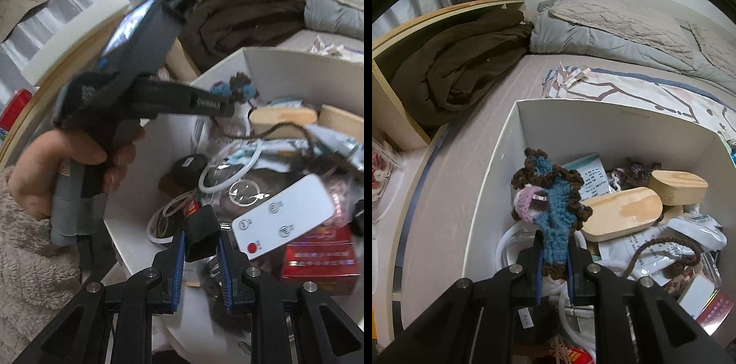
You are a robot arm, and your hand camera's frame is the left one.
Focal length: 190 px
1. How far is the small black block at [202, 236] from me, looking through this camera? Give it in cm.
11.1
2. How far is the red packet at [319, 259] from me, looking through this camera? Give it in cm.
9.3
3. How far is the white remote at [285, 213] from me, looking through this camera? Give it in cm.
12.7
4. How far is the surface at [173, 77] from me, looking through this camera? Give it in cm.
57.0
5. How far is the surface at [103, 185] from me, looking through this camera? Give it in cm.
14.0
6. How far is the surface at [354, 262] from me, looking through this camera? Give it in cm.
7.4
